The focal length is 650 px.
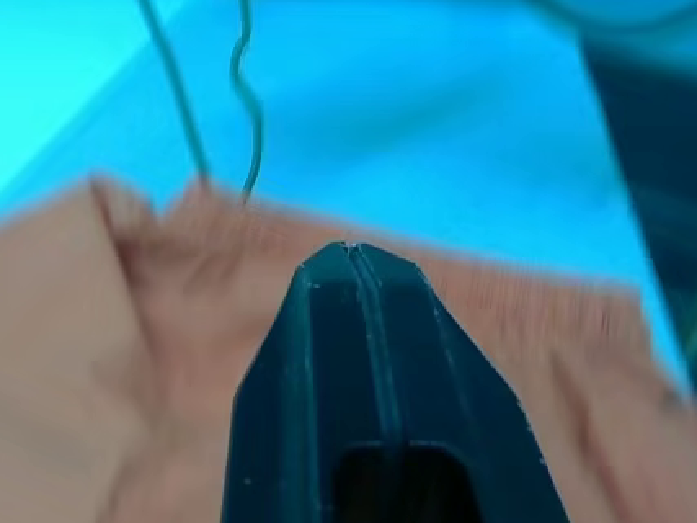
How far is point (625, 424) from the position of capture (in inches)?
9.89

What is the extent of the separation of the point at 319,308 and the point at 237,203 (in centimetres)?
27.1

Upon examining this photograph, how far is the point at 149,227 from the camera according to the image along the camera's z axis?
1.026ft

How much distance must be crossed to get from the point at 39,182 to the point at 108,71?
0.494 ft

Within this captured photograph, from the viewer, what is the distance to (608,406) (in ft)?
0.845

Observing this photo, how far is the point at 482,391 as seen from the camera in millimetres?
69

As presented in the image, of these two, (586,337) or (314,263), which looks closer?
(314,263)

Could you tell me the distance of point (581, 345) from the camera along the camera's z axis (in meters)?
0.284

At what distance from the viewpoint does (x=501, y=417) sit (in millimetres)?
67

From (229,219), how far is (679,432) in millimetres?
214

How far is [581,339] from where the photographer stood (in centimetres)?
28.7

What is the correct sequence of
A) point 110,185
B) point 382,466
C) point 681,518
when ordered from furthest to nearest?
point 110,185 → point 681,518 → point 382,466

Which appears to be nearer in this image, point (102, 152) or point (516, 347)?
point (516, 347)

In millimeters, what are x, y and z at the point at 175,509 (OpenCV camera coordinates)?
(-56, 81, 207)

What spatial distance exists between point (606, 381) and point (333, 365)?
0.230m

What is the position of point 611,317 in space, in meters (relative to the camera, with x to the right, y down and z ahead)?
(0.115, 0.025, 0.297)

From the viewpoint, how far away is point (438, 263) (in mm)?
321

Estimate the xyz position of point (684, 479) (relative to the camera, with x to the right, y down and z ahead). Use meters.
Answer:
(0.115, 0.075, 0.235)

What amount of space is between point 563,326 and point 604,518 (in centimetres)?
8.8

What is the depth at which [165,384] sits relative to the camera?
0.245 meters

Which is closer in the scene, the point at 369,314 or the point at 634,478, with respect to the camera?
the point at 369,314

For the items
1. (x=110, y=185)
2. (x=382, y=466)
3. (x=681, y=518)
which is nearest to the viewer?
(x=382, y=466)
